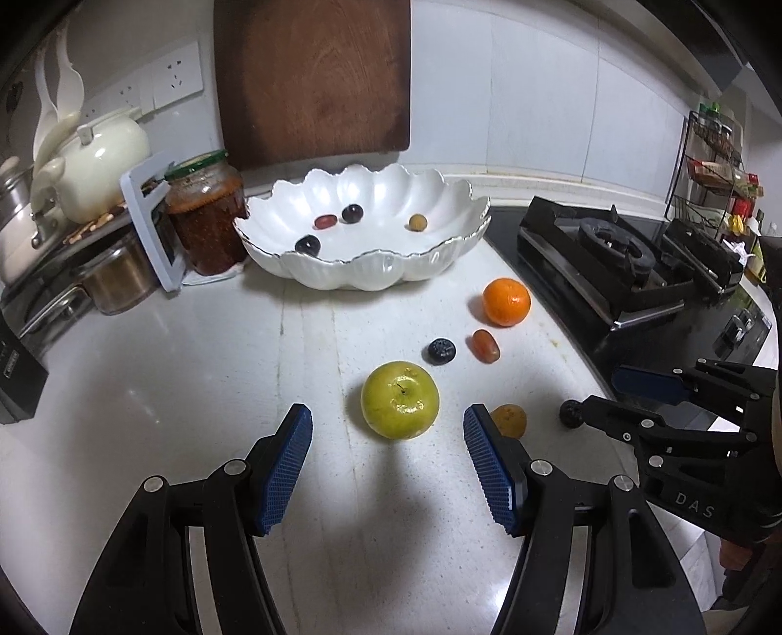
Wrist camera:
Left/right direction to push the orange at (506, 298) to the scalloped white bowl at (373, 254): left.
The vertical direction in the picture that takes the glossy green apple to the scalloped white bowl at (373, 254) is up.
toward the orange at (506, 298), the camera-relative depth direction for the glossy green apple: farther
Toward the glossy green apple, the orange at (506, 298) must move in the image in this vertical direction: down.
